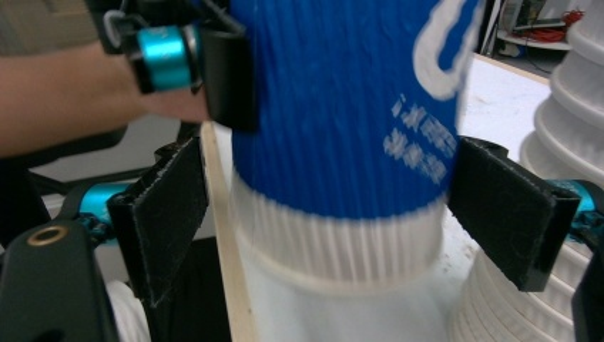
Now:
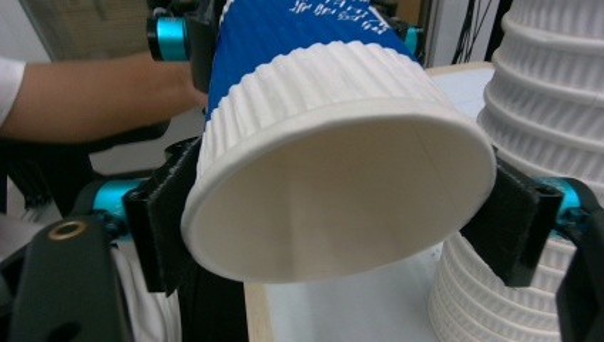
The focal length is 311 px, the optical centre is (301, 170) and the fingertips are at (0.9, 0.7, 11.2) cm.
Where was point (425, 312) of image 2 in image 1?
[448, 327]
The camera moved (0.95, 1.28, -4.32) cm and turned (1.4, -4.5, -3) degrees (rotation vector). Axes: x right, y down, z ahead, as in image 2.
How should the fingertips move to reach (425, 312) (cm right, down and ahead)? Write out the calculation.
Same point in image 1: (448, 327)
Lens distortion: small
Without the rotation = (448, 327) rotated by (-1.4, 4.5, 3) degrees = (472, 352)
Parallax in x = 472 - 425 = 47 px
Pixels from centre = 472 - 301 = 171 px
Depth = (focal length × move right - pixels from centre × move ahead) / parallax = (311 × 0.95 - 171 × (-4.32)) / 47 = (295.45 - (-738.72)) / 47 = 1034.17 / 47 = 22.0 cm
Right of the camera = (x - centre x) × depth / focal length = (425 - 301) × 22.0 / 311 = 8.8 cm
Down from the camera = (y - centre y) × depth / focal length = (312 - 170) × 22.0 / 311 = 10.0 cm
Offset = (right, down, depth) - fingertips = (8.8, 10.0, 22.0) - (0.9, 0.7, 11.2) = (7.9, 9.3, 10.8) cm
Between the fingers? no
